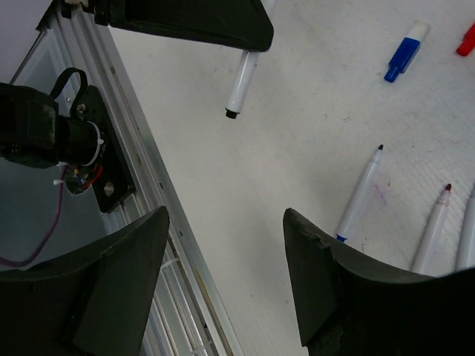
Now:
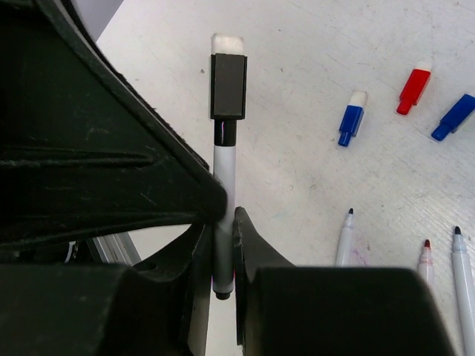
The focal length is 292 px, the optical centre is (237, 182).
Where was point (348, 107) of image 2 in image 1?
[405, 39]
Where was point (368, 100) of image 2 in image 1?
[428, 35]
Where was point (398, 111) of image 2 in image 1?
[457, 51]
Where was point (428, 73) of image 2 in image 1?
out of view
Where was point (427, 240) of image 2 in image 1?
[449, 184]
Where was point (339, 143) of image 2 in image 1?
[385, 78]
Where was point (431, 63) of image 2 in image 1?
out of view
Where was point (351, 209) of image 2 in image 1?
[381, 145]
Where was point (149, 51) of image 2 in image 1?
out of view
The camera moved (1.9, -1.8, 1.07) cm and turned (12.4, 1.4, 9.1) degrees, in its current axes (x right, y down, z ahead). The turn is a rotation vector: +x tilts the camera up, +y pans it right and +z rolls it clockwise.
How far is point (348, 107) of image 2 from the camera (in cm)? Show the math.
Same point in image 1: (405, 39)
Lens distortion: small
Without the rotation = (405, 39) rotated by (-12.4, -1.4, -9.1) degrees = (365, 91)
Shift in x = 365 - 348 = 17 px
Pixels from centre = 365 - 237 = 128 px
Depth = (focal length * move right - pixels from centre * move ahead) / shift = (292 * 1.9 - 128 * 1.07) / 17 = (554.8 - 136.96) / 17 = 417.84 / 17 = 24.6 cm
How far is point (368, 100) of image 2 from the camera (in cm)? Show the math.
Same point in image 1: (428, 35)
Lens distortion: small
Without the rotation = (428, 35) rotated by (-12.4, -1.4, -9.1) degrees = (384, 85)
Shift in x = 384 - 368 = 16 px
Pixels from centre = 384 - 237 = 147 px
Depth = (focal length * move right - pixels from centre * move ahead) / shift = (292 * 1.9 - 147 * 1.07) / 16 = (554.8 - 157.29) / 16 = 397.51 / 16 = 24.8 cm
